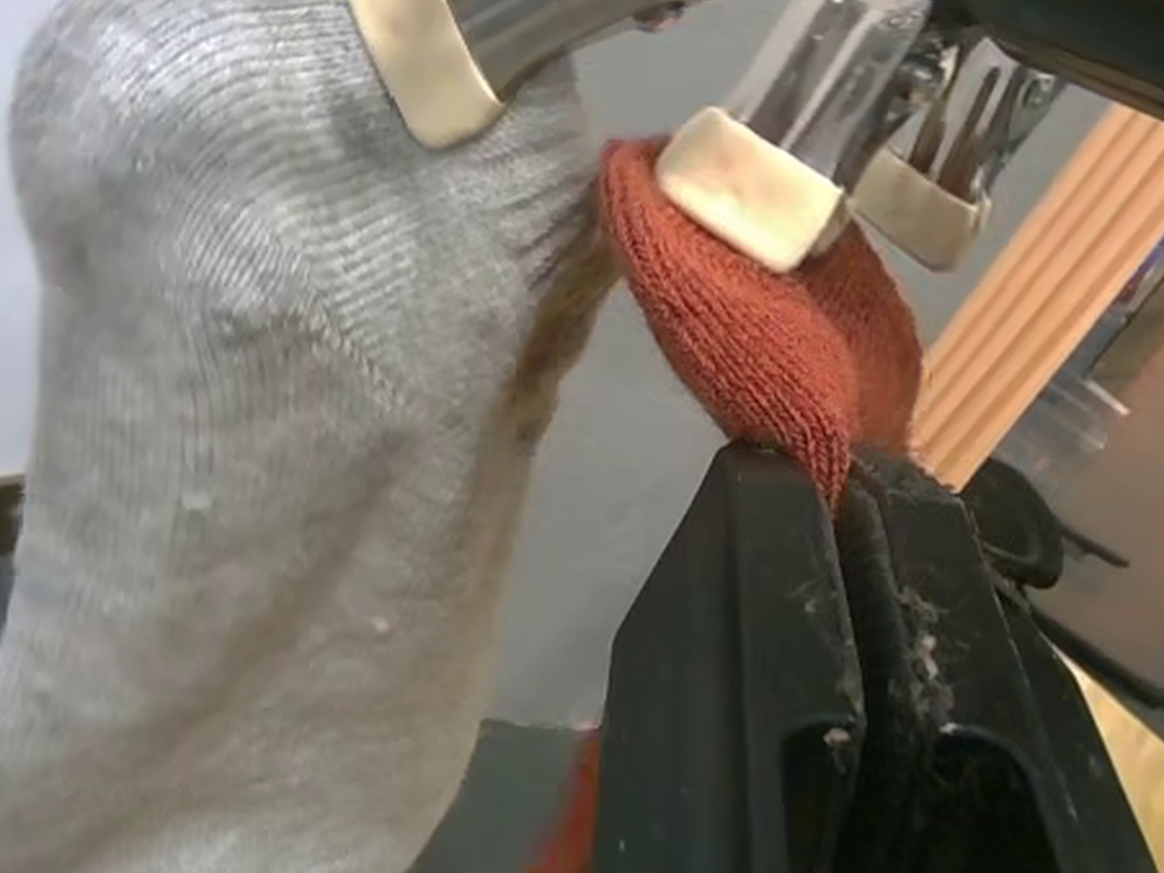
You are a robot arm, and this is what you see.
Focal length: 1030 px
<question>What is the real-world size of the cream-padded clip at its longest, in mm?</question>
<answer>About 19 millimeters</answer>
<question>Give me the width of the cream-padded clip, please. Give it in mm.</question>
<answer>About 11 millimeters</answer>
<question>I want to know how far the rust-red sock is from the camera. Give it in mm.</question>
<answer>About 94 millimeters</answer>
